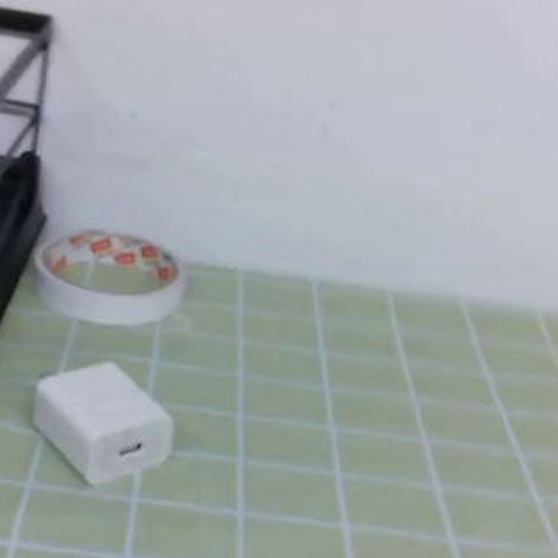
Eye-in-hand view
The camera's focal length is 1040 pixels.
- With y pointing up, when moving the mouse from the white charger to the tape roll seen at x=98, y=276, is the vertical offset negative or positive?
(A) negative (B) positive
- B
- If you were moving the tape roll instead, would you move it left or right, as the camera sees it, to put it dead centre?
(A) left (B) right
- B
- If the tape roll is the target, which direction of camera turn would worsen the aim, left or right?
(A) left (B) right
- B
